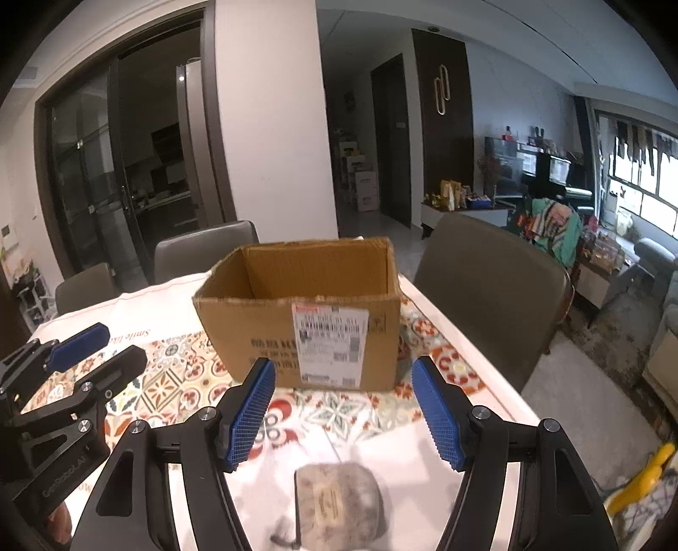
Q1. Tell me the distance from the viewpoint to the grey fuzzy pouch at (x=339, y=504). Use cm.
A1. 18.5 cm.

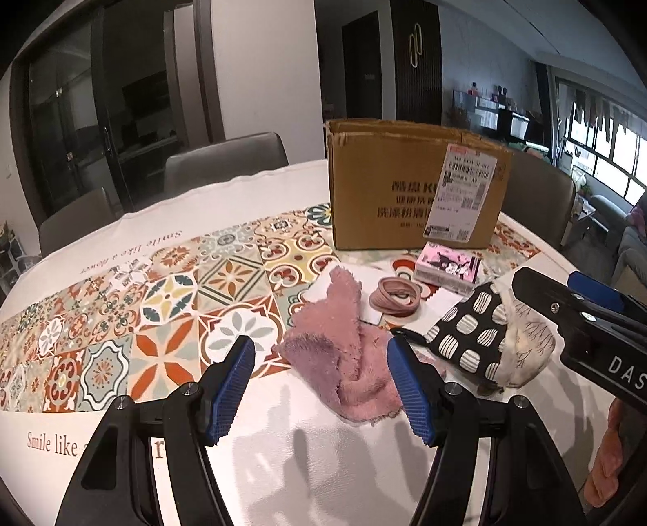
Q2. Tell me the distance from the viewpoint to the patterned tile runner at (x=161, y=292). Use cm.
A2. 28.1 cm.

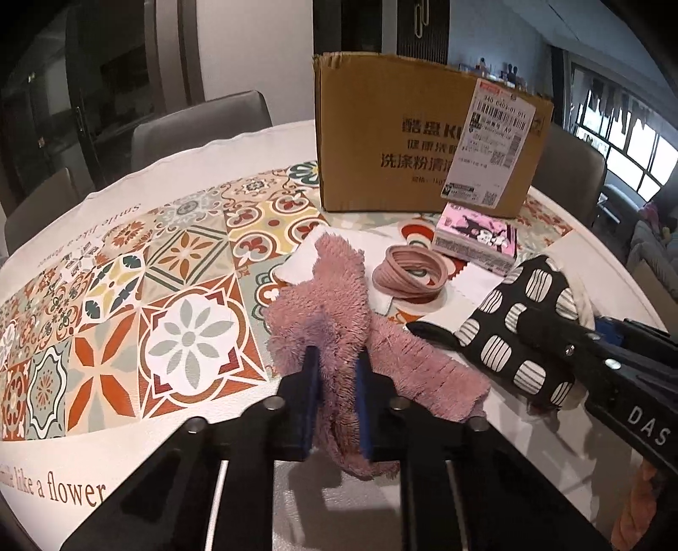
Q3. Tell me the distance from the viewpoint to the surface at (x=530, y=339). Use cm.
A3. 10.4 cm.

